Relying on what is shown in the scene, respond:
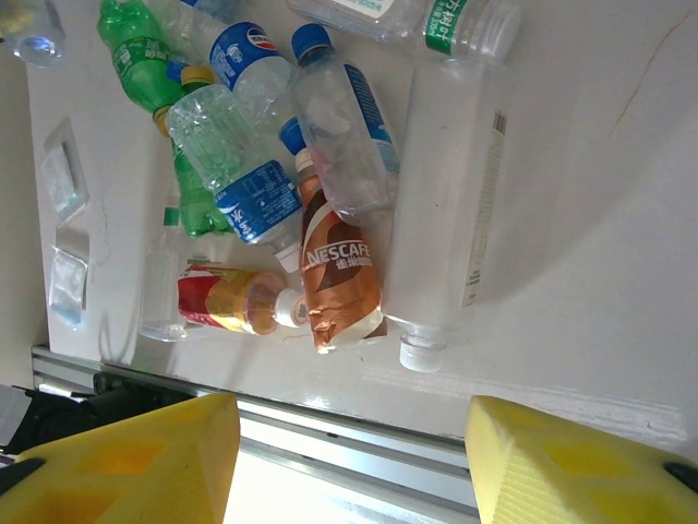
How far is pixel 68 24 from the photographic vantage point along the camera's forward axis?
59.5cm

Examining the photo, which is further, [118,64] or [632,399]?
[118,64]

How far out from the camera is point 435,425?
1.107 feet

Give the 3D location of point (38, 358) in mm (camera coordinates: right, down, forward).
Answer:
(-522, 163, 718)

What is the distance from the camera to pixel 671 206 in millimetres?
247

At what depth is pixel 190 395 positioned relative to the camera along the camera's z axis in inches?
19.87

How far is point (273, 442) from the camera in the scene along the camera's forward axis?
43.8cm

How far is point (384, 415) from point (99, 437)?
317mm

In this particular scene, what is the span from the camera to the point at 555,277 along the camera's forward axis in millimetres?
283

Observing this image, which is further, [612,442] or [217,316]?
[217,316]

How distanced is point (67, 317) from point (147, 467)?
0.70m

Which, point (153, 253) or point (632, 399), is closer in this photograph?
point (632, 399)

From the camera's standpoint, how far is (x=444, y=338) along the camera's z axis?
0.29 meters

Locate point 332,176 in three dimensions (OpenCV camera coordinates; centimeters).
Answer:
(-1.1, -6.2, 30.9)

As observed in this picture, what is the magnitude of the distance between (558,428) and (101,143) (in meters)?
0.64

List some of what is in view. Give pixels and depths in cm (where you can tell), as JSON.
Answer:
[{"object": "brown coffee bottle", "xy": [340, 273], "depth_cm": 31.2}, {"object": "long clear bottle", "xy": [447, 207]}]

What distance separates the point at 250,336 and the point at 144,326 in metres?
0.10

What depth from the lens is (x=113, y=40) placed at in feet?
1.43
